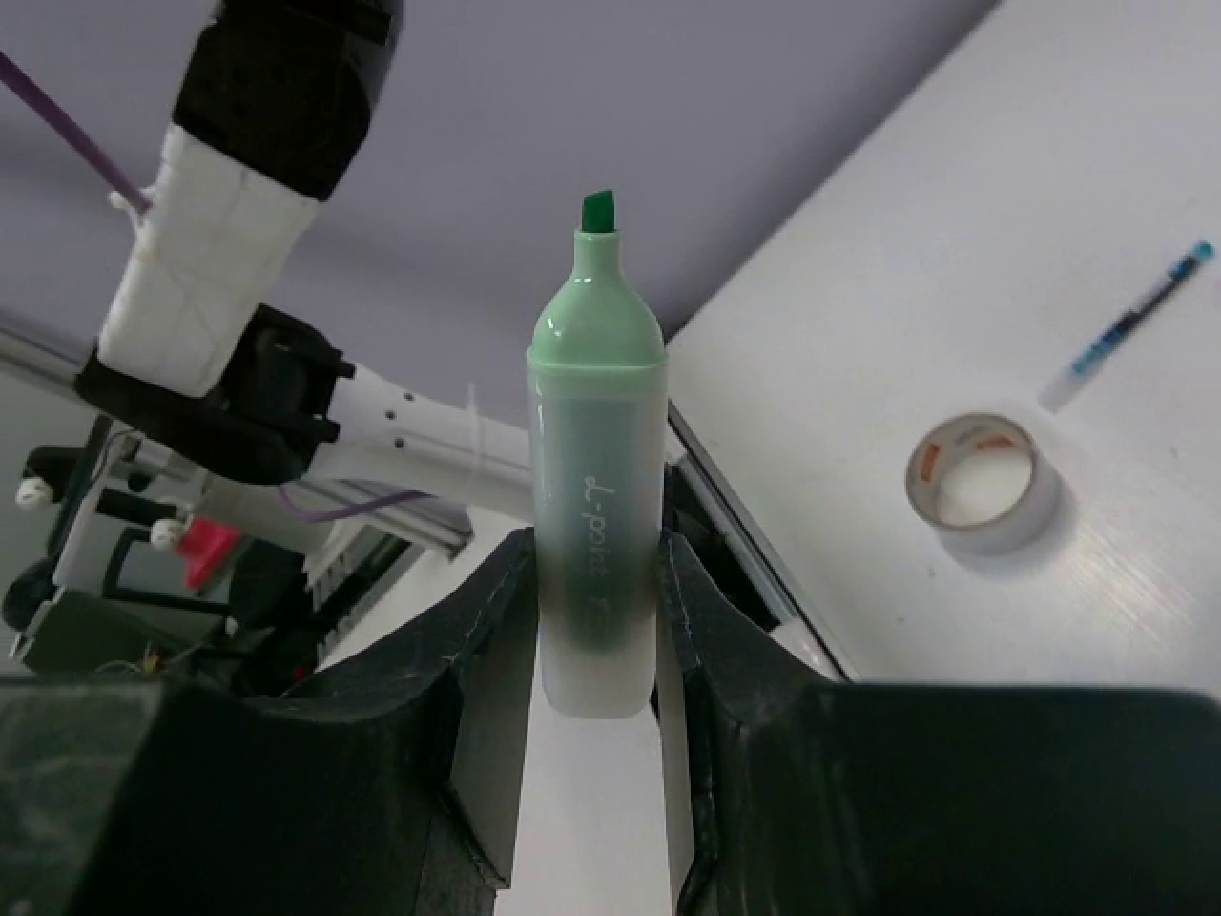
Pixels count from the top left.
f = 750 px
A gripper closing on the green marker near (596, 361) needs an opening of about 2.3 cm.
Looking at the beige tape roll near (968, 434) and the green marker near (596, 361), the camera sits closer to the green marker.
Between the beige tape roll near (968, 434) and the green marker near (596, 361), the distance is 45.9 cm.
